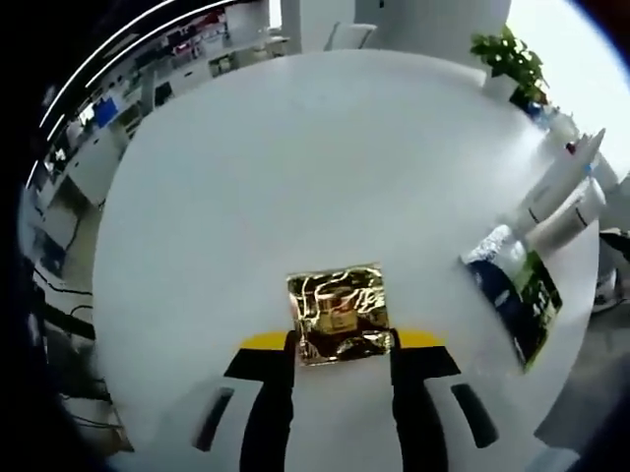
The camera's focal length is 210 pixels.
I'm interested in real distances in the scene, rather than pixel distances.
Say how far the spot at pixel [249, 349] is from the spot at pixel [513, 245]. 10.8 in
Say how far the spot at pixel [202, 275] is from the spot at pixel [187, 132]. 13.1 in
Say how far the spot at pixel [362, 412] is from the spot at pixel [375, 227]. 6.4 in
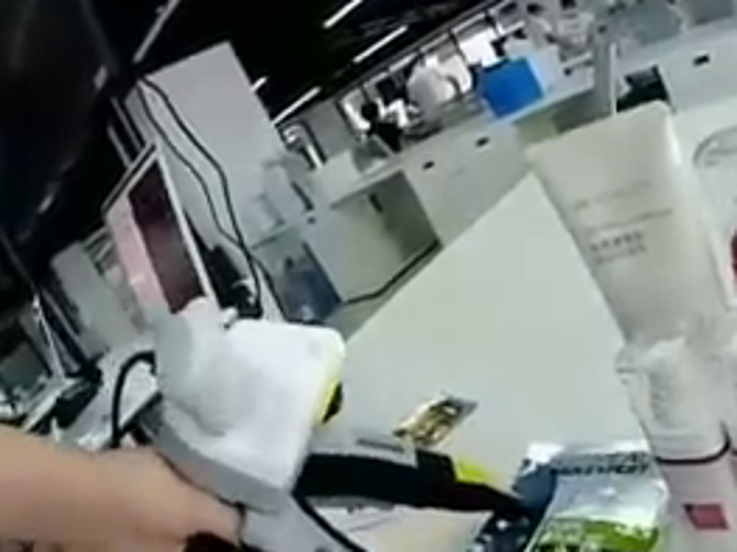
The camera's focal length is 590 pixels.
Say how far the spot at pixel [536, 4] is from the spot at pixel [124, 494]. 227.5 in
Say how far the spot at pixel [438, 26] is from the spot at pixel [337, 253]. 109.6 in
Say how far the spot at pixel [438, 203] is from the spot at pixel [360, 309]. 39.5 in
